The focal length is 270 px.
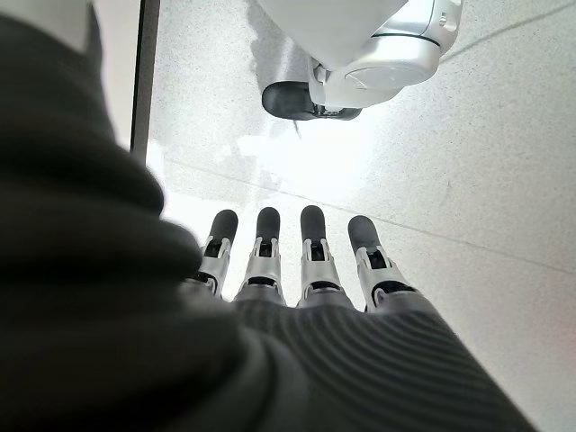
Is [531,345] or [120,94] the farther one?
[531,345]

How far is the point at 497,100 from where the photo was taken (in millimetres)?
487

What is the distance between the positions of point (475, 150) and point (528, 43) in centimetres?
19.5

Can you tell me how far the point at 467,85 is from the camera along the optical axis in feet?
1.596

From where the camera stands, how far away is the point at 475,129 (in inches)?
20.00

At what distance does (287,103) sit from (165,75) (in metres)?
0.254

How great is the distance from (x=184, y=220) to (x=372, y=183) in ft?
1.411

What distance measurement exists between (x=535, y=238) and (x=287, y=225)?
1.717 ft

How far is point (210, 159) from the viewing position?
0.581 meters

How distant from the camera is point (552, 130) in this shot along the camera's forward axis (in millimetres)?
487

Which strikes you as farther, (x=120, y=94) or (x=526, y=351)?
(x=526, y=351)

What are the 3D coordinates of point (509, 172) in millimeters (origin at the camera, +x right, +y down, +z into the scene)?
(485, -91, 523)

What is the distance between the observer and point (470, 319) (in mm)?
634

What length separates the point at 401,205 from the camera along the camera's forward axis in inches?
22.49

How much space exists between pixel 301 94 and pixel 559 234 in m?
0.612

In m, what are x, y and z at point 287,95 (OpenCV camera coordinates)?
(0.042, -0.228, 0.497)

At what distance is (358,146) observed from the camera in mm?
544

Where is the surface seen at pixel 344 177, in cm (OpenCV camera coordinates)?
(16.9, -8.6, 56.8)

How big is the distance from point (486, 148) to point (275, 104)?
41.8 cm

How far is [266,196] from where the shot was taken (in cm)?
59.8
